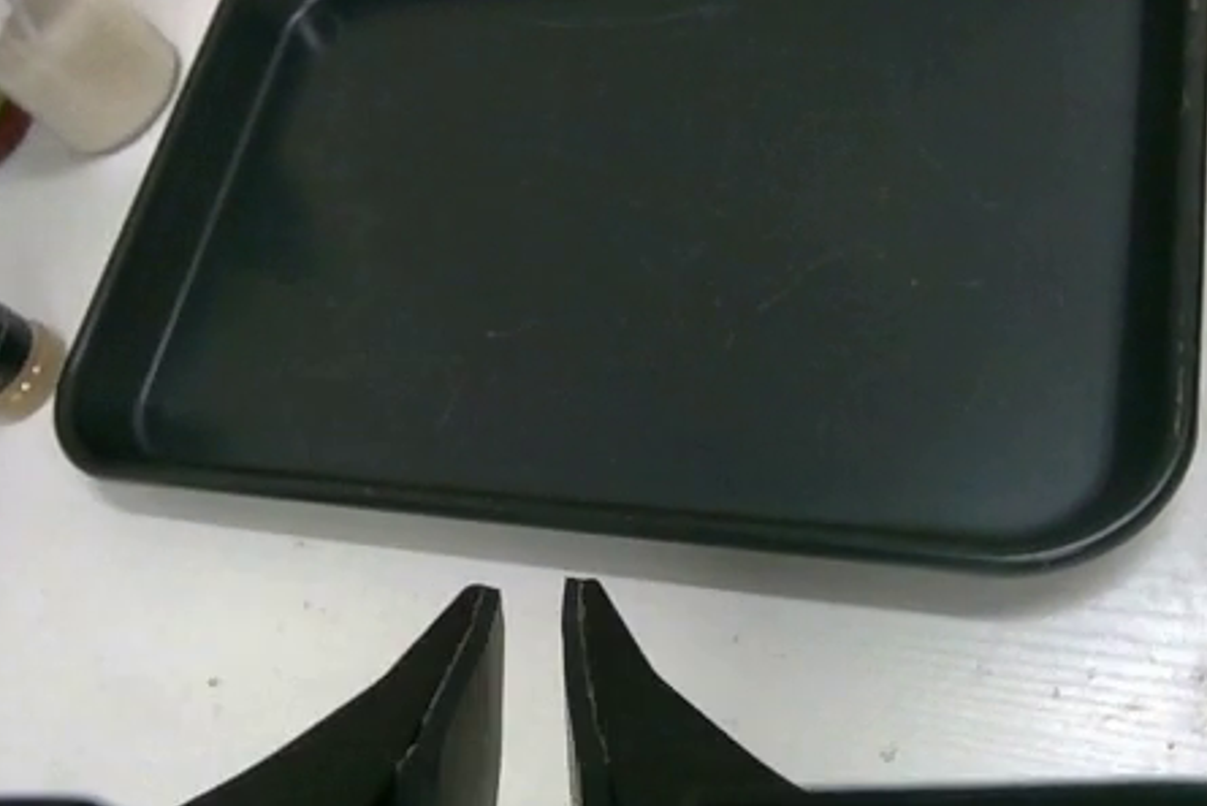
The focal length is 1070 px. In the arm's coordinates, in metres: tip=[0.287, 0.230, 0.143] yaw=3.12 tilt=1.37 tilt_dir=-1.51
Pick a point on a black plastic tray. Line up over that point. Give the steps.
Black plastic tray: pixel (730, 188)
Where the gripper would land: (756, 773)
Error right in the image ≈ 0.009 m, ignoring height (the point only appears left of the landing spot because of the viewpoint)
Error up in the image ≈ 0.168 m
Image right, in the arm's axes = (cos(yaw), sin(yaw)) = (cos(3.12), sin(3.12)) = (-1.000, 0.022)
Image up, in the arm's axes = (-sin(yaw), cos(yaw)) = (-0.022, -1.000)
Move = error right × image right + error up × image up = 0.009 × (-1.000, 0.022) + 0.168 × (-0.022, -1.000) = (-0.013, -0.168) m
New position = tip + move = (0.287, 0.230) + (-0.013, -0.168) = (0.274, 0.062) m
Length of the move = √((-0.013)² + (-0.168)²) = 0.169 m
Already lined up (within 0.02 m)? 0.169 ≥ 0.02, so no
